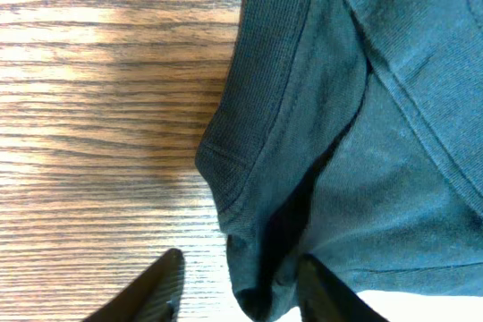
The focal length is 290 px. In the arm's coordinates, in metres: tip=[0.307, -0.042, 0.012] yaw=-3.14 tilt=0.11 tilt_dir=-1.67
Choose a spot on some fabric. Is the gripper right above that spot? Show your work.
Fabric: at (361, 157)
Spot straight below the gripper: (239, 240)
Offset right in the picture ≈ 0.043 m
Offset up in the picture ≈ 0.031 m
Picture right, in the arm's axes = (cos(yaw), sin(yaw)) = (cos(-3.14), sin(-3.14)) = (-1.000, -0.002)
Picture up, in the arm's axes = (-sin(yaw), cos(yaw)) = (0.002, -1.000)
Move = offset right × picture right + offset up × picture up = 0.043 × (-1.000, -0.002) + 0.031 × (0.002, -1.000) = (-0.043, -0.031) m
Target = tip + move = (0.307, -0.042) + (-0.043, -0.031) = (0.264, -0.073) m
Length of the move = √((-0.043)² + (-0.031)²) = 0.053 m
Lined up (within 0.02 m)? 0.053 ≥ 0.02, so no
